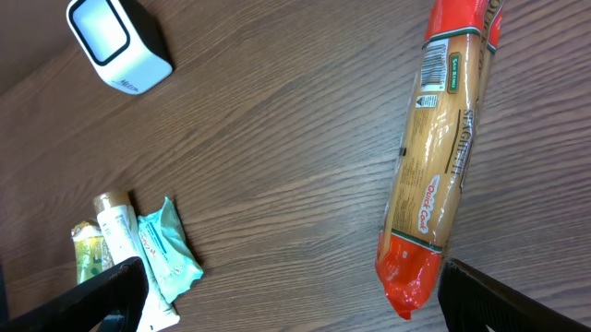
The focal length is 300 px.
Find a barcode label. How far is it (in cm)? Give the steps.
Pixel: (434, 68)
Endpoints: (433, 90), (435, 41)
Apparent span = sqrt((435 - 433)^2 + (90 - 41)^2) = 49 px
Physical span: about 4.4 cm
Distance from the camera = focal length * physical span / apparent span = 300 * 4.4 / 49 = 26.9 cm
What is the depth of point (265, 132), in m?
0.39
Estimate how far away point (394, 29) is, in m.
0.33
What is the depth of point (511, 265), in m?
0.28
